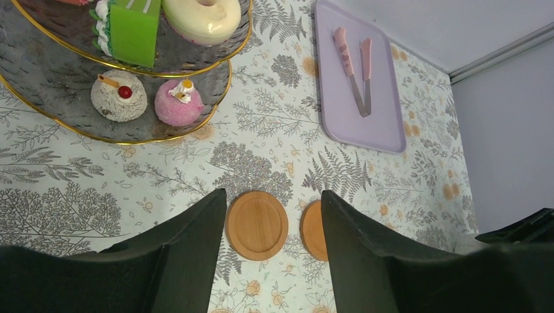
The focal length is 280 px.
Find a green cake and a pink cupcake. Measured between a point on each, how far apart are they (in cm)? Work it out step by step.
Green cake: pixel (127, 17), depth ≈ 19.1 cm
Pink cupcake: pixel (178, 102), depth ≈ 31.5 cm
Gap across the image ≈ 3.5 cm
Depth gap = 31.5 − 19.1 = 12.4 cm
Total distance = √(gap across the image² + depth gap²) = √(3.5² + 12.4²) = 12.9 cm
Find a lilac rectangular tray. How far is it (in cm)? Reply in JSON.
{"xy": [374, 132], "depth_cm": 55.1}
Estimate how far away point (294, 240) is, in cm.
39.6
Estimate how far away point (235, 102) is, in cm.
40.5
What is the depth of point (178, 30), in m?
0.240
